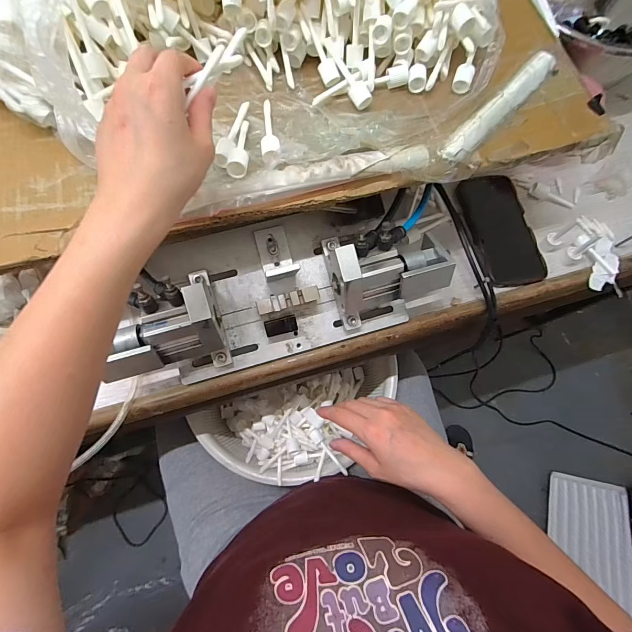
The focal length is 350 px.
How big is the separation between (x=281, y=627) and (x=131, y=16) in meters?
0.519

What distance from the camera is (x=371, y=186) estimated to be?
0.346m

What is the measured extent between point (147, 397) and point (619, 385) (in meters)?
1.539

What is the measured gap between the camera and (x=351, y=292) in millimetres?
371

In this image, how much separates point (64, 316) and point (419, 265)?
0.328 metres

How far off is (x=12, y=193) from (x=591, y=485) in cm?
150.2

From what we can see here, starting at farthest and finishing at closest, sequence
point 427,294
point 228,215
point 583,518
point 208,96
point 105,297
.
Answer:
point 583,518, point 427,294, point 228,215, point 208,96, point 105,297

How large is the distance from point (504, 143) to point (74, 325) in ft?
1.352

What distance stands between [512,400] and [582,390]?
25.2cm

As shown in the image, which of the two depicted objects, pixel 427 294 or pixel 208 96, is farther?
pixel 427 294

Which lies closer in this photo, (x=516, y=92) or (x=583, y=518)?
(x=516, y=92)

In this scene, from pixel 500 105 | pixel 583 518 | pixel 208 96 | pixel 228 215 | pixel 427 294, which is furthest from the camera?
pixel 583 518

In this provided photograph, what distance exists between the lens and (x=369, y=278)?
1.204 feet

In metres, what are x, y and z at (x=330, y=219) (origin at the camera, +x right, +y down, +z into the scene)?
(0.018, -0.118, 0.424)

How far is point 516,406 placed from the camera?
45.98 inches

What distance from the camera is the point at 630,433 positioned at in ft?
3.767

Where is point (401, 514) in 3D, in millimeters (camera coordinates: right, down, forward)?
(80, 186, 335)

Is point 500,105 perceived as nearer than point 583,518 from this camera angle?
Yes

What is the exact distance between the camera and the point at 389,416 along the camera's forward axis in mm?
357

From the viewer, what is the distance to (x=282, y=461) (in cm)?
55.7

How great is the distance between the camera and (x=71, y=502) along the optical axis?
0.938 meters

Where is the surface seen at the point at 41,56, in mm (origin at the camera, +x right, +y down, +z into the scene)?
(-187, -177, 232)

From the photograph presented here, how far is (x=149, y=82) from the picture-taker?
0.208m
